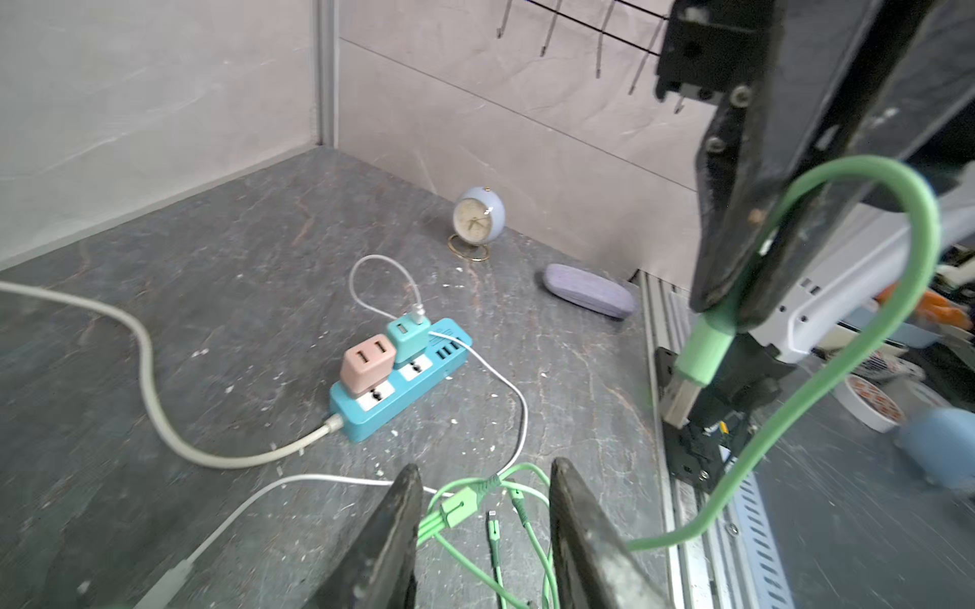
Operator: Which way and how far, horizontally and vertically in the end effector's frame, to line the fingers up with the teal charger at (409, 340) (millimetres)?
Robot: left by 75 mm, down by 101 mm
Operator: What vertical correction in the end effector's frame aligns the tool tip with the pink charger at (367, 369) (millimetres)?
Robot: down by 101 mm
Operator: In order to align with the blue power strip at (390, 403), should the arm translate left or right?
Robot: left
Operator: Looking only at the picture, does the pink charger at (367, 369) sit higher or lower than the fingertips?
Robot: higher
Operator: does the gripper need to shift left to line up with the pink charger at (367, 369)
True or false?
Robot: true
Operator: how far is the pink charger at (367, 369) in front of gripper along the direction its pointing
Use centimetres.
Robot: about 17.1 cm
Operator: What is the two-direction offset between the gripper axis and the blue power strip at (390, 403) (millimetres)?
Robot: left by 92 mm, down by 150 mm
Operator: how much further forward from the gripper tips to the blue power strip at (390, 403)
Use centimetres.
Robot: about 18.3 cm
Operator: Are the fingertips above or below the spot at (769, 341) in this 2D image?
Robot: below
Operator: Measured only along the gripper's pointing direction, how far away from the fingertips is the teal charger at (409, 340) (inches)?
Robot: about 8.4 in
